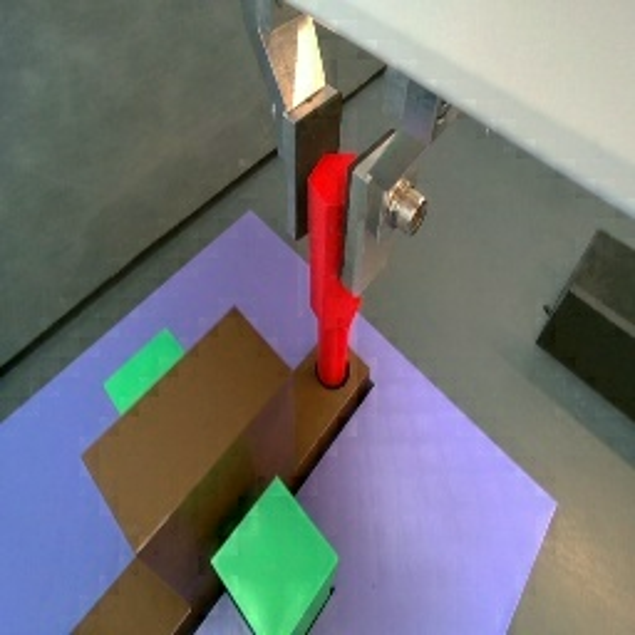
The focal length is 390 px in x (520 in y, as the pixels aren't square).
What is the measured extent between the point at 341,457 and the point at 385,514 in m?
0.03

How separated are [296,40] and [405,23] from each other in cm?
6.4

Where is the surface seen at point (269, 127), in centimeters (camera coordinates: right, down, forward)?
(-4.1, -14.4, 38.6)

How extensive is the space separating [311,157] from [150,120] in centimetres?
24.1

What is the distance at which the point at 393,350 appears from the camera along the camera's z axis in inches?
9.04

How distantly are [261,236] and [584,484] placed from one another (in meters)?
0.25

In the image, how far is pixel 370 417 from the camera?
21.0 cm

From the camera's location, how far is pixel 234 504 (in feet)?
0.46

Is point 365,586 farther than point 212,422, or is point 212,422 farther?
point 365,586

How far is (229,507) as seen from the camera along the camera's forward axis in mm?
138

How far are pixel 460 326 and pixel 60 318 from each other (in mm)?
312

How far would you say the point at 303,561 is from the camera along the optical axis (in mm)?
126

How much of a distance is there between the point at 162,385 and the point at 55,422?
0.389 feet

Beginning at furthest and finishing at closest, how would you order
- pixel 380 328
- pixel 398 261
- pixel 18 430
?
pixel 398 261
pixel 380 328
pixel 18 430

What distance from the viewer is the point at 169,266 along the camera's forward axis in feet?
1.07

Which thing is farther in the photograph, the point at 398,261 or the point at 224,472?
the point at 398,261

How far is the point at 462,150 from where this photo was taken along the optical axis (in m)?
0.41

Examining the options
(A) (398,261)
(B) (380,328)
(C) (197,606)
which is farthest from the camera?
(A) (398,261)

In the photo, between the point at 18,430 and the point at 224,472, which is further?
the point at 18,430

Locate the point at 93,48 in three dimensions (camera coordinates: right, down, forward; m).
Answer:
(-0.169, -0.159, 0.299)

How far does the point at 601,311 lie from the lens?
0.835 ft

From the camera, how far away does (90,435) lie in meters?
0.20

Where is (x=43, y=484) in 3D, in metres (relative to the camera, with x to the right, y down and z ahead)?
(-0.130, 0.060, 0.187)
